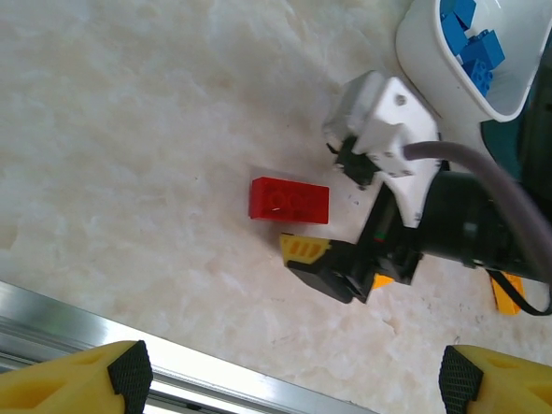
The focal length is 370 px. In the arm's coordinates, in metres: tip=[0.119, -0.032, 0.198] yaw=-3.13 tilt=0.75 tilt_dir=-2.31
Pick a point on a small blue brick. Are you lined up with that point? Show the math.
Small blue brick: pixel (455, 36)
Spot straight below the gripper: (148, 289)
Offset right in the picture ≈ 0.301 m
Offset up in the picture ≈ 0.262 m
Picture right, in the arm's axes = (cos(yaw), sin(yaw)) = (cos(-3.13), sin(-3.13)) = (-1.000, -0.012)
Picture up, in the arm's axes = (-sin(yaw), cos(yaw)) = (0.012, -1.000)
Move = offset right × picture right + offset up × picture up = 0.301 × (-1.000, -0.012) + 0.262 × (0.012, -1.000) = (-0.298, -0.266) m
Target = tip + move = (0.119, -0.032) + (-0.298, -0.266) = (-0.179, -0.298) m
Length of the move = √((-0.298)² + (-0.266)²) = 0.399 m
Lined up (within 0.02 m)? 0.399 ≥ 0.02, so no
